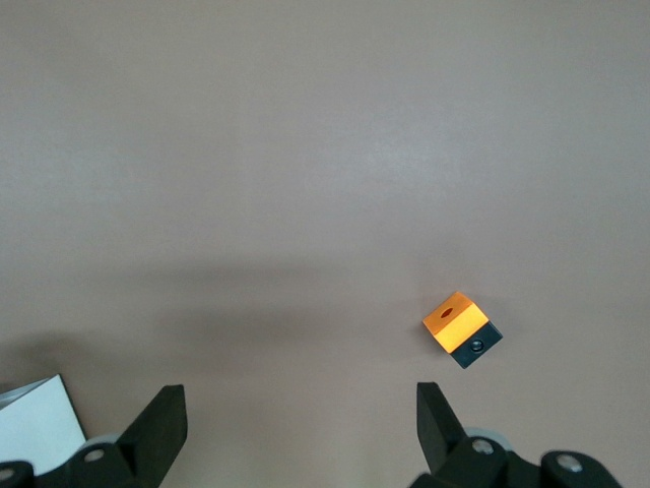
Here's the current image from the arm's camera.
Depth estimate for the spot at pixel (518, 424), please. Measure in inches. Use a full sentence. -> The spot at pixel (518, 424) is at a depth of 24.9 inches.
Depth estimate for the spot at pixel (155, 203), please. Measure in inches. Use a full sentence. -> The spot at pixel (155, 203) is at a depth of 23.5 inches.
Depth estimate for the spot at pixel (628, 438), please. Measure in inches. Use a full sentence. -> The spot at pixel (628, 438) is at a depth of 24.8 inches.
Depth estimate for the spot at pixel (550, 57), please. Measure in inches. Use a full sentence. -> The spot at pixel (550, 57) is at a depth of 22.1 inches.
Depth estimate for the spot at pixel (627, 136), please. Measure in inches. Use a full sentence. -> The spot at pixel (627, 136) is at a depth of 22.5 inches.
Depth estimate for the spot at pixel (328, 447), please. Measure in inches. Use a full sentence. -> The spot at pixel (328, 447) is at a depth of 25.3 inches.
